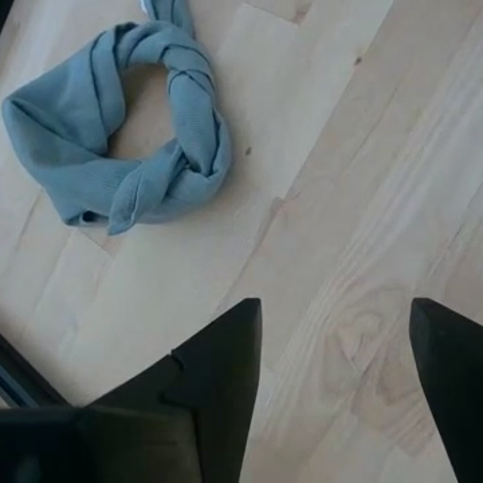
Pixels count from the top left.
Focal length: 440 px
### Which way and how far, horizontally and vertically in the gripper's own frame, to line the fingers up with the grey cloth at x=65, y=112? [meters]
0.171 left; 0.041 up

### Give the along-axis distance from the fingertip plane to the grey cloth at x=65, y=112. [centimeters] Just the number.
21.0

